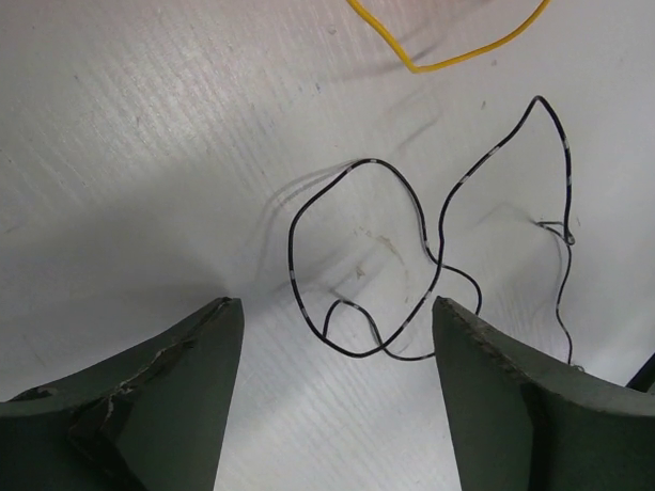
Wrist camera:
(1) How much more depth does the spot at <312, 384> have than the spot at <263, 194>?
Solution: 3.0 cm
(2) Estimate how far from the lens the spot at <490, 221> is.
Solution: 21.1 cm
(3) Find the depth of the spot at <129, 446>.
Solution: 7.1 cm
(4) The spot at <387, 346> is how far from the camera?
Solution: 19.9 cm
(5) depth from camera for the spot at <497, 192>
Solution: 20.9 cm
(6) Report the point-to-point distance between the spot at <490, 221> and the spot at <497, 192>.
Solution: 1.4 cm
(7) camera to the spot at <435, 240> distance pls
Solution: 19.7 cm
